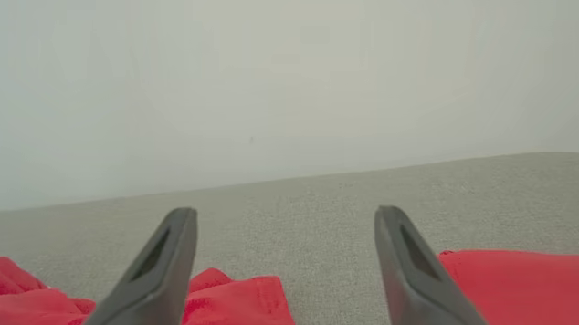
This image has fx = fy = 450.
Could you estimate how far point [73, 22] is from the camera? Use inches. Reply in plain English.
Roughly 23.2 inches.

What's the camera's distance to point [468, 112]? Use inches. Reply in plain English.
Approximately 24.2 inches.

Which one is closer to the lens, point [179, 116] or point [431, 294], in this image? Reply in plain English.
Going with point [431, 294].

